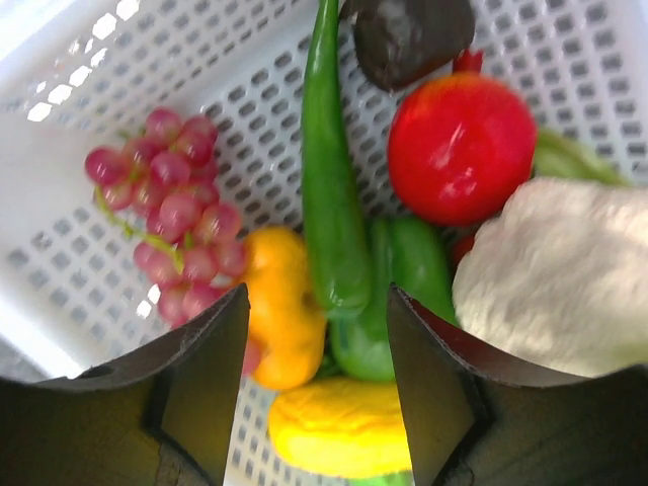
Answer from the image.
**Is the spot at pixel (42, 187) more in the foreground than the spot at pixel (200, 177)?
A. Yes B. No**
A.

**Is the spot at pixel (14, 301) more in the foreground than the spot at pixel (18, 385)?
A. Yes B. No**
B.

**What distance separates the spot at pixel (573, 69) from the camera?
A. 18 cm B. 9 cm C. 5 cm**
A.

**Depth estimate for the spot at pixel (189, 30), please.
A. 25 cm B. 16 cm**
B.

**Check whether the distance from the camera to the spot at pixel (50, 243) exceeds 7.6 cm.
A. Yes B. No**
A.

